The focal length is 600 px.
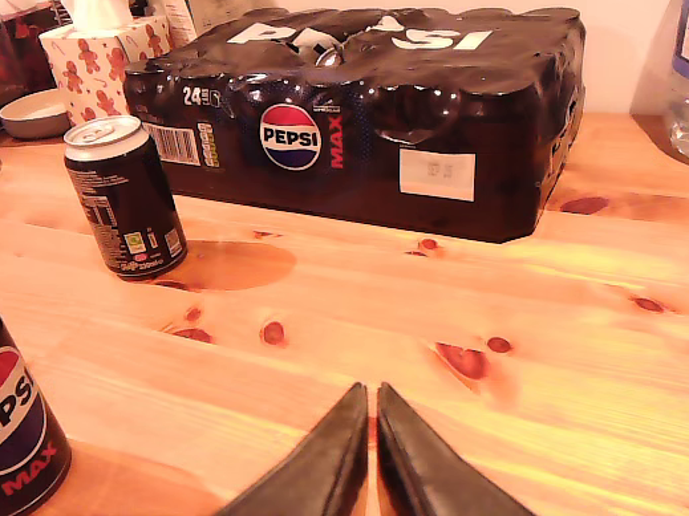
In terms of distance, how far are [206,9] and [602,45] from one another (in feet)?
1.478

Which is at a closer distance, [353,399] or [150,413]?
[353,399]

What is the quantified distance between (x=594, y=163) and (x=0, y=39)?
781mm

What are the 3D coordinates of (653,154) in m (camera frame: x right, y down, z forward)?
(0.296, -0.099, 0.572)

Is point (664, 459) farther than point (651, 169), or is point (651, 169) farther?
point (651, 169)

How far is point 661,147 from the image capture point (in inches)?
22.98

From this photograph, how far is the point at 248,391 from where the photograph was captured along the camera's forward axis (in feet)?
1.206

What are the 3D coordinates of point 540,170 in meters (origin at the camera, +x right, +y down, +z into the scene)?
(0.152, -0.068, 0.463)

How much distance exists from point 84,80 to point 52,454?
1.769 ft

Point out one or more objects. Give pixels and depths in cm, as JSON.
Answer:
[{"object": "black shrink-wrapped Pepsi Max multipack", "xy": [380, 100], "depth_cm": 46.2}]

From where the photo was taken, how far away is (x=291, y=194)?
21.34 inches

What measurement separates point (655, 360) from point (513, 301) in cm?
9.5

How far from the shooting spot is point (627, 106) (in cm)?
65.7

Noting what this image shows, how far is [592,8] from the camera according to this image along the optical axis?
0.621 m

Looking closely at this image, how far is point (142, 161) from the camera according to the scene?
0.449 m

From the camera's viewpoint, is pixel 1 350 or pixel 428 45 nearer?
pixel 1 350

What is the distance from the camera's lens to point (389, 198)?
1.630ft

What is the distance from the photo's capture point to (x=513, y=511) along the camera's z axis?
80 millimetres
